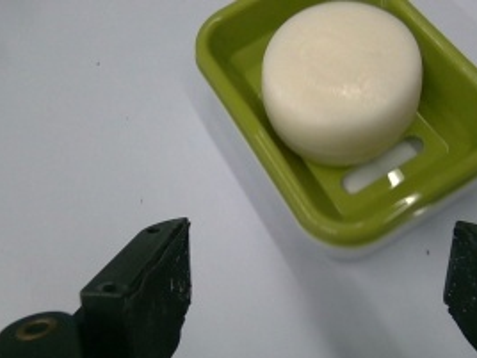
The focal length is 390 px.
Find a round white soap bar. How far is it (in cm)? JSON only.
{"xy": [342, 65], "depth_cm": 14.6}
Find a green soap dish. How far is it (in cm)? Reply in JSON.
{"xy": [463, 125], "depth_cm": 16.2}
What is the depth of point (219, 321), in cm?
17.0
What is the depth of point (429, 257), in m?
0.16
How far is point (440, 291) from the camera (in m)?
0.16
